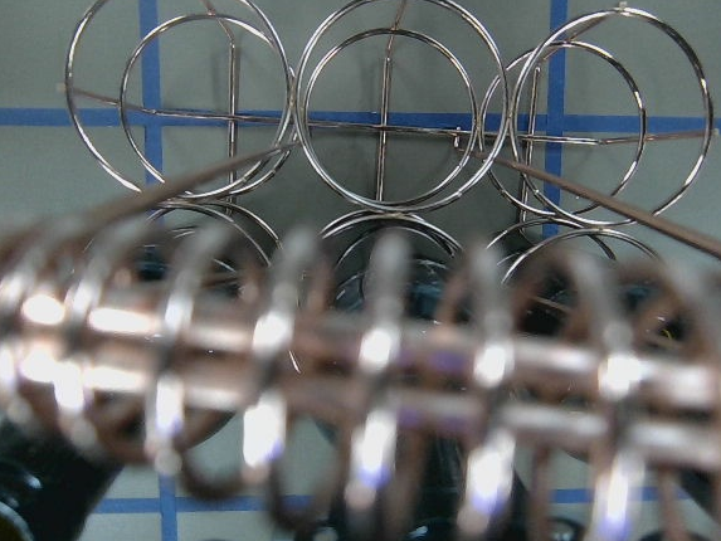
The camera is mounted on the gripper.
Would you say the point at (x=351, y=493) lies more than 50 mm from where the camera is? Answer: yes
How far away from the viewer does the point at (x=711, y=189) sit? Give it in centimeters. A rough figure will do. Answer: 36 cm
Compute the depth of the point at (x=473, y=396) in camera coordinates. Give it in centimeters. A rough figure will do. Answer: 10 cm
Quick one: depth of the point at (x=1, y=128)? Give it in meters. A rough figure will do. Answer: 0.34 m
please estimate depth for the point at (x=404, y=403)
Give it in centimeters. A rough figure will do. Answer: 11 cm
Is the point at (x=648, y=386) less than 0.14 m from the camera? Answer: yes
